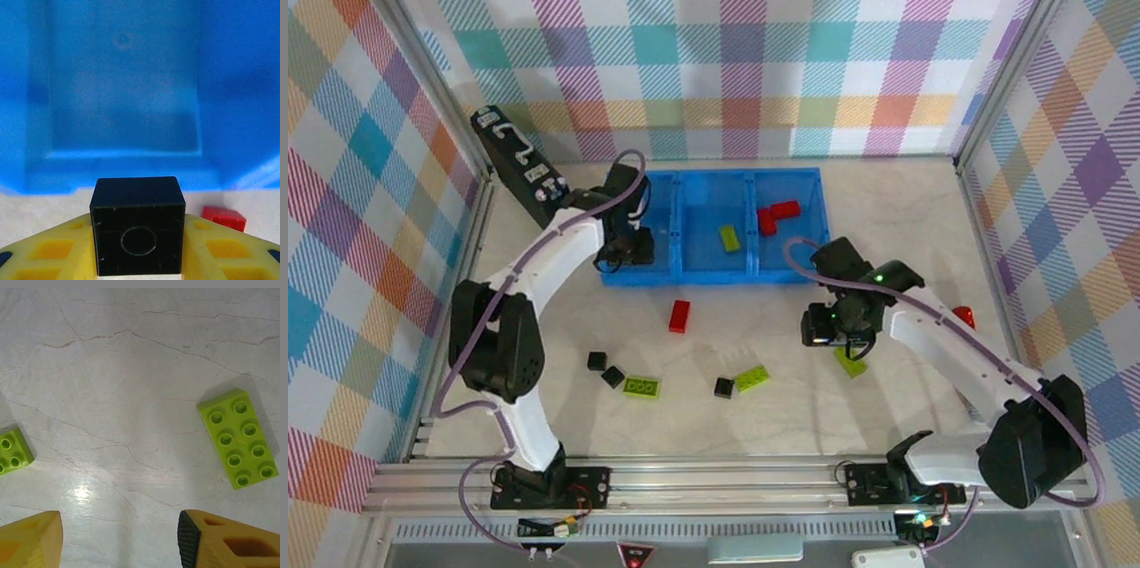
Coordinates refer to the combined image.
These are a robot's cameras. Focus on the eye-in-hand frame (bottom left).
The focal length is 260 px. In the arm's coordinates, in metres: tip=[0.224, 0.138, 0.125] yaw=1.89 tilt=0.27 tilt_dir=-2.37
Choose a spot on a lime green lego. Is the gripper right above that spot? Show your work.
Lime green lego: pixel (238, 438)
Spot straight below the gripper: (137, 438)
Offset right in the picture ≈ 0.068 m
Offset up in the picture ≈ 0.007 m
Picture right, in the arm's axes = (cos(yaw), sin(yaw)) = (cos(1.89), sin(1.89)) = (-0.314, 0.949)
Picture up, in the arm's axes = (-sin(yaw), cos(yaw)) = (-0.949, -0.314)
Move = offset right × picture right + offset up × picture up = 0.068 × (-0.314, 0.949) + 0.007 × (-0.949, -0.314) = (-0.028, 0.062) m
Target = tip + move = (0.224, 0.138) + (-0.028, 0.062) = (0.196, 0.200) m
Distance to move = √((-0.028)² + 0.062²) = 0.068 m
Lined up (within 0.02 m)? 0.068 ≥ 0.02, so no
